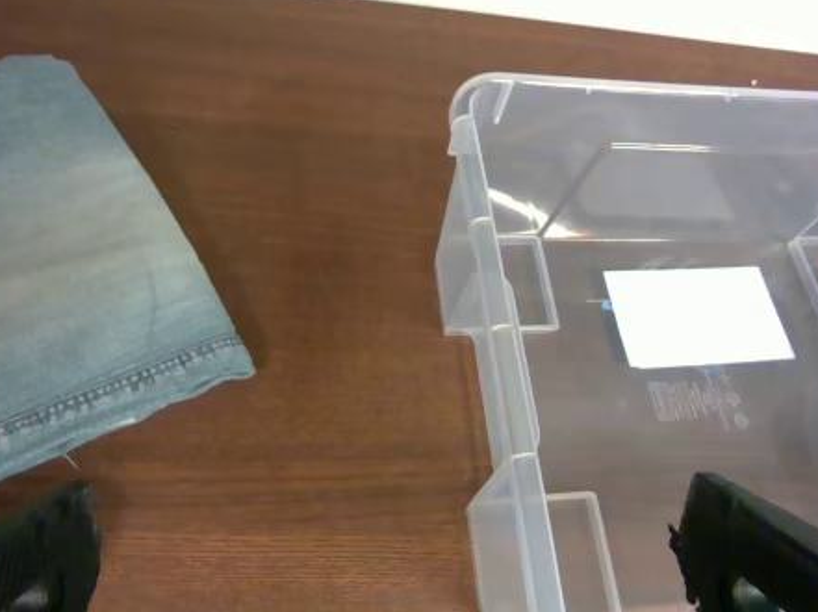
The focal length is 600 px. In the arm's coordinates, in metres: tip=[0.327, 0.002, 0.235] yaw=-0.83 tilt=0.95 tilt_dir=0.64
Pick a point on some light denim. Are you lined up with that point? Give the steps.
Light denim: pixel (45, 325)
Where the gripper would land if it went straight down: (328, 581)
Offset right in the image ≈ -0.152 m
Offset up in the image ≈ 0.115 m
Image right, in the arm's axes = (cos(yaw), sin(yaw)) = (cos(-0.83), sin(-0.83)) = (0.675, -0.738)
Image up, in the arm's axes = (-sin(yaw), cos(yaw)) = (0.738, 0.675)
Move = offset right × image right + offset up × image up = -0.152 × (0.675, -0.738) + 0.115 × (0.738, 0.675) = (-0.018, 0.190) m
New position = tip + move = (0.327, 0.002) + (-0.018, 0.190) = (0.309, 0.192) m
Length of the move = √((-0.018)² + 0.190²) = 0.191 m
Lined up (within 0.02 m)? 0.191 ≥ 0.02, so no
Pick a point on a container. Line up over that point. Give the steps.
Container: pixel (683, 219)
Where the gripper would land if it went straight down: (328, 581)
Offset right in the image ≈ 0.232 m
Offset up in the image ≈ 0.230 m
Image right, in the arm's axes = (cos(yaw), sin(yaw)) = (cos(-0.83), sin(-0.83)) = (0.675, -0.738)
Image up, in the arm's axes = (-sin(yaw), cos(yaw)) = (0.738, 0.675)
Move = offset right × image right + offset up × image up = 0.232 × (0.675, -0.738) + 0.230 × (0.738, 0.675) = (0.326, -0.016) m
New position = tip + move = (0.327, 0.002) + (0.326, -0.016) = (0.653, -0.014) m
Length of the move = √(0.326² + (-0.016)²) = 0.326 m
Lined up to begin with (within 0.02 m)? 0.326 ≥ 0.02, so no
